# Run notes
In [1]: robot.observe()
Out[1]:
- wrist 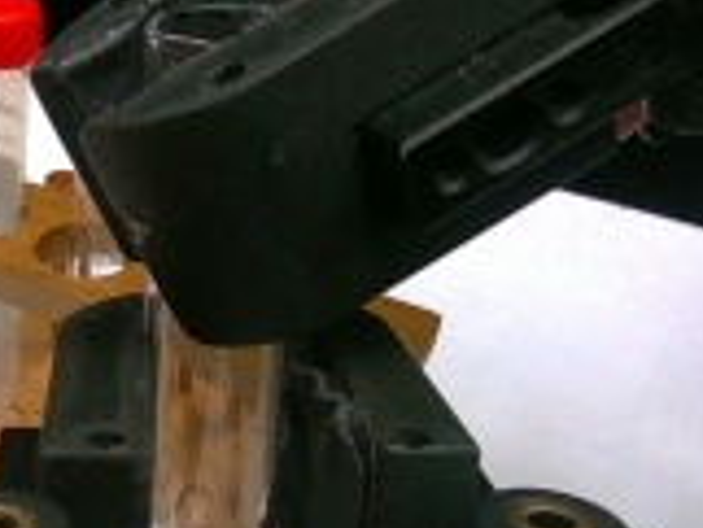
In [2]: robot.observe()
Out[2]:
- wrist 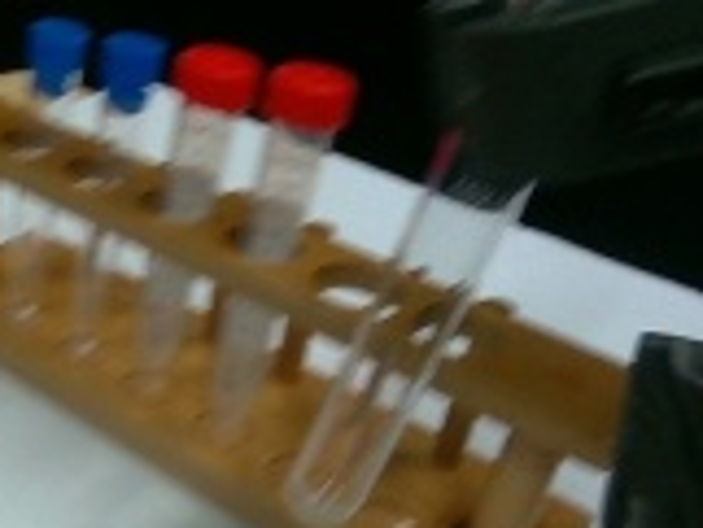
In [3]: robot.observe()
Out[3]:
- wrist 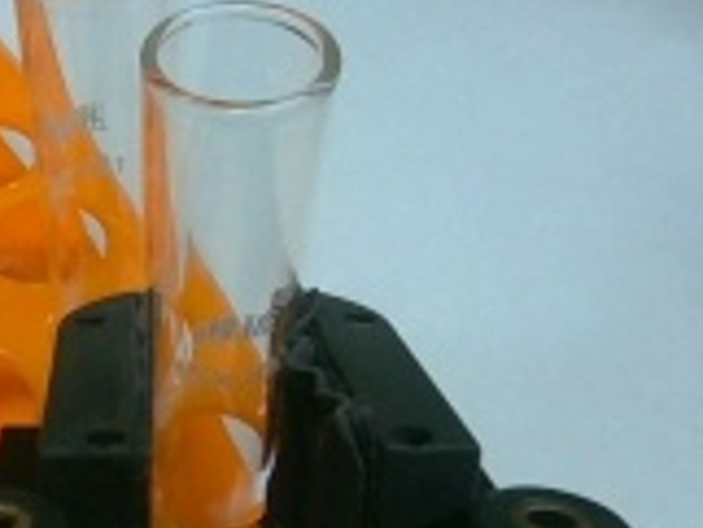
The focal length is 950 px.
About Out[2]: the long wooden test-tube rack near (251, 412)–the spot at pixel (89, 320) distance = 2.6 inches
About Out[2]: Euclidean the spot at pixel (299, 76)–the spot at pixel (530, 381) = 3.8 inches
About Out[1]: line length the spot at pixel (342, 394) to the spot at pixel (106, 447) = 0.8 inches
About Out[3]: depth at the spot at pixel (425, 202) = 8.9 inches
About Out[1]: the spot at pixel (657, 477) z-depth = 11.8 inches
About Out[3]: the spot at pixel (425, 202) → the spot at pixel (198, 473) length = 5.8 inches
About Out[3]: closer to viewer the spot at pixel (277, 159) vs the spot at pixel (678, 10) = the spot at pixel (277, 159)
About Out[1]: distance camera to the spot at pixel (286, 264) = 2.9 inches
